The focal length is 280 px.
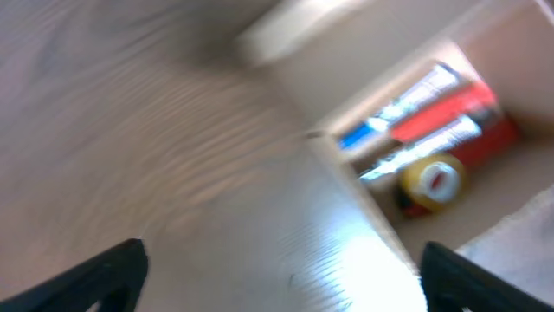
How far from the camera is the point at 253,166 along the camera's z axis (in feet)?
1.066

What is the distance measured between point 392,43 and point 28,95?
1.444 feet

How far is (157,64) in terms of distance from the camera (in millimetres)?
330

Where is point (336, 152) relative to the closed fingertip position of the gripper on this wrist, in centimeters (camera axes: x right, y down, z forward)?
(6.4, -3.9, 21.7)

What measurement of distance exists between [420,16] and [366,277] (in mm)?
295

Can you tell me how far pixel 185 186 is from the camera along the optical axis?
333 mm

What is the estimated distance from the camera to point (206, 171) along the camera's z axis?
0.330m

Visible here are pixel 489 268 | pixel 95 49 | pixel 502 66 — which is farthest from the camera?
pixel 95 49

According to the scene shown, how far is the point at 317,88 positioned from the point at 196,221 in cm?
20.9

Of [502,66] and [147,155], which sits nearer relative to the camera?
[502,66]

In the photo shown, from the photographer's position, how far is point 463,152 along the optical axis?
295mm

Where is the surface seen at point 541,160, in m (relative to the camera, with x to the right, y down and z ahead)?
(0.243, 0.004, 0.259)

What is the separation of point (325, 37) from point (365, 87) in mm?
71

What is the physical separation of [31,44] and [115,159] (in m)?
0.176

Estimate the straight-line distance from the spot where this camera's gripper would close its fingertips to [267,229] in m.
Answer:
0.236

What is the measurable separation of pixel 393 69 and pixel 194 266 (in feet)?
1.051

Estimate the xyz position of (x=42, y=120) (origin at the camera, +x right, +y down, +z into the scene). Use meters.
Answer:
(-0.294, -0.046, 0.346)

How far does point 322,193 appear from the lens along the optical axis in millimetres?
319

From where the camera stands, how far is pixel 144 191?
338mm

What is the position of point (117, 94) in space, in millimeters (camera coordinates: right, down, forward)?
(-195, -75, 336)

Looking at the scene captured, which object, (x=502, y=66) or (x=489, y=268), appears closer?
(x=502, y=66)

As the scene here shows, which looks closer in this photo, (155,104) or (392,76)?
(392,76)

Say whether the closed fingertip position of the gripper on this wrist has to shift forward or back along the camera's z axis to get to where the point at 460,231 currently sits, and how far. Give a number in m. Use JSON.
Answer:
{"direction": "forward", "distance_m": 0.147}

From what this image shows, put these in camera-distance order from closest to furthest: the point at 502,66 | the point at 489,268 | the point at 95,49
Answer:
the point at 502,66 < the point at 489,268 < the point at 95,49

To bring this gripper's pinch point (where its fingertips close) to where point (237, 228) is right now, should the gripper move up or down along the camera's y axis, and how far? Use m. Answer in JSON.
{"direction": "down", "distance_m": 0.050}

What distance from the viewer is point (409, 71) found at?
0.985 feet

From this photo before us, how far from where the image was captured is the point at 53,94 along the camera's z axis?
343mm
